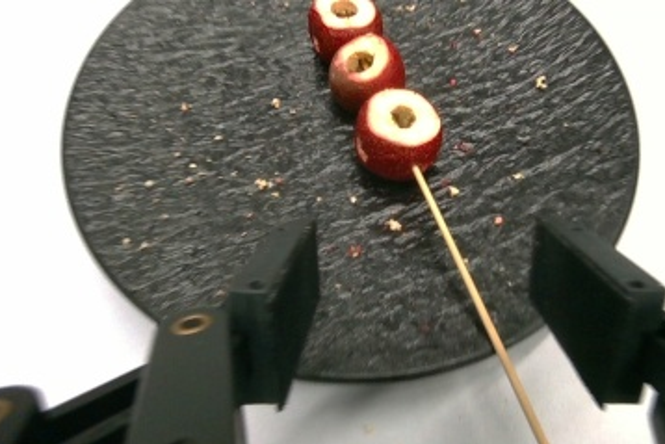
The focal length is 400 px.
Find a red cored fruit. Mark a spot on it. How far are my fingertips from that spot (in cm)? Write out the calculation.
Where the fingertips would meet: at (417, 249), depth: about 11.4 cm
Red cored fruit: at (398, 125), depth: about 14.0 cm
Forward = object depth - fingertip depth = 14.0 - 11.4 = 2.6 cm
Right of the fingertips: about -0.4 cm
Down from the fingertips: about -4.1 cm
Distance = sqrt(forward^2 + right^2 + down^2) = sqrt(2.6^2 + (-0.4)^2 + (-4.1)^2) = 4.9 cm
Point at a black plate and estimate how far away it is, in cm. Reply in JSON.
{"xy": [179, 134], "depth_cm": 14.9}
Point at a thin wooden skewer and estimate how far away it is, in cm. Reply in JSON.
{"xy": [493, 335], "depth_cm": 11.3}
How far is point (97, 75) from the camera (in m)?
0.15
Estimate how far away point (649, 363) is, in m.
0.07
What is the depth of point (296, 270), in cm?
7.9
